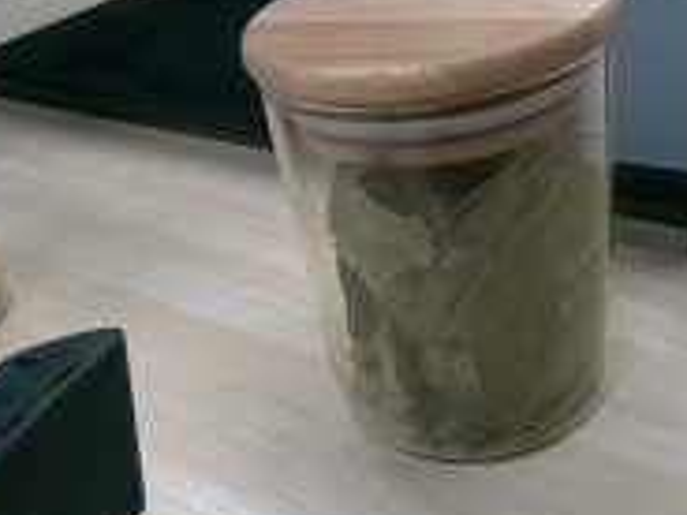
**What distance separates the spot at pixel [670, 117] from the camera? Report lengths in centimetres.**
Maybe 26.6 centimetres.

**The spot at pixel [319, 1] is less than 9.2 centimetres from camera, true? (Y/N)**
N.

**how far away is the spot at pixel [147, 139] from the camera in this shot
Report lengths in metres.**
It's about 0.353 metres away.

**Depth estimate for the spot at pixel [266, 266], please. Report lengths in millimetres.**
Approximately 252 millimetres.

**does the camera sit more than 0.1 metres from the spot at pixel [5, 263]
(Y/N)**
Y.

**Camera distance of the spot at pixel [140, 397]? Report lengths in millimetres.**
It's 210 millimetres away.

